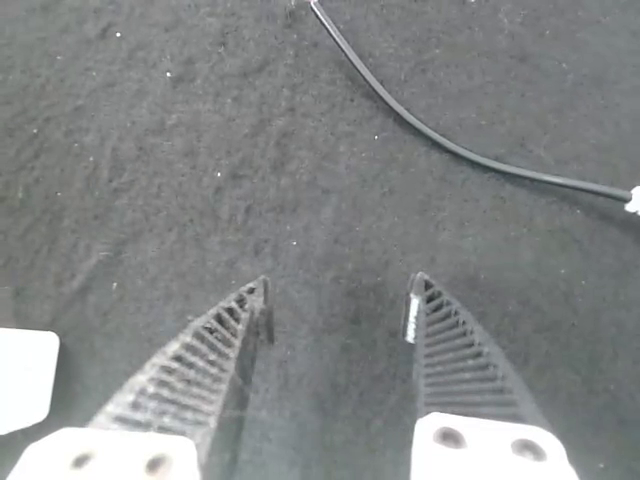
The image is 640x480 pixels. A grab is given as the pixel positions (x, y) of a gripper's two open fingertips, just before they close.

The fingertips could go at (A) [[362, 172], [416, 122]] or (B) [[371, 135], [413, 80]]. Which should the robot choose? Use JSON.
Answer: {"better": "B", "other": "slips"}

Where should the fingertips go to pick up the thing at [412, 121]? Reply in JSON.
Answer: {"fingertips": [[362, 131], [417, 84]]}

